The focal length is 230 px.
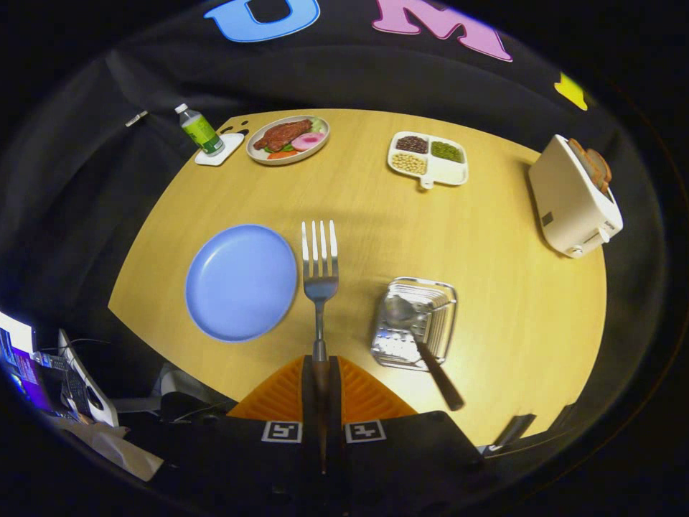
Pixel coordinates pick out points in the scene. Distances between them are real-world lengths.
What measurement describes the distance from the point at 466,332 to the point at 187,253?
1.706ft

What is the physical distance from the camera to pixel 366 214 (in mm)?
382

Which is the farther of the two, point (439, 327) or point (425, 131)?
point (425, 131)

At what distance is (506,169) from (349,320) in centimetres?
49.1

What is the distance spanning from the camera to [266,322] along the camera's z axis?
1.031 feet

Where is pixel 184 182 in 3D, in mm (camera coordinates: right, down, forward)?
(-421, -241, 493)

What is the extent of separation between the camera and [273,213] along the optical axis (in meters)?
0.405

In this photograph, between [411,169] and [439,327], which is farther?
[411,169]

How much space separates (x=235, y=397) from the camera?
0.282 metres

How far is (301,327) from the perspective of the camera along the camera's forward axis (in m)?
0.321

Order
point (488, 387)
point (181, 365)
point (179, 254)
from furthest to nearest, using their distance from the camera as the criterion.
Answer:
point (179, 254), point (181, 365), point (488, 387)

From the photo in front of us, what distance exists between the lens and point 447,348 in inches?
11.09

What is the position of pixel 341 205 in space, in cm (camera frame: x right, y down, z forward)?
(-0.3, -10.4, 39.4)

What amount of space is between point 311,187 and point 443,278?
29.6cm

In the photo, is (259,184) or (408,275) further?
(259,184)

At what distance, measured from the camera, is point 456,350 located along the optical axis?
0.282 meters

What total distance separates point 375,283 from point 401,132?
1.282 ft

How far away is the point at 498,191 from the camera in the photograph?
373 millimetres

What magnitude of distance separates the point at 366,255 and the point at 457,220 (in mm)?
171

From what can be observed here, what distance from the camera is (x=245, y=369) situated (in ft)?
0.991

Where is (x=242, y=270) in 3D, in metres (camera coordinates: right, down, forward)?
(-0.163, 0.021, 0.354)

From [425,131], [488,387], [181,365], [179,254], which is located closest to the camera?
[488,387]

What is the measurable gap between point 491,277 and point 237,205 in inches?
18.99
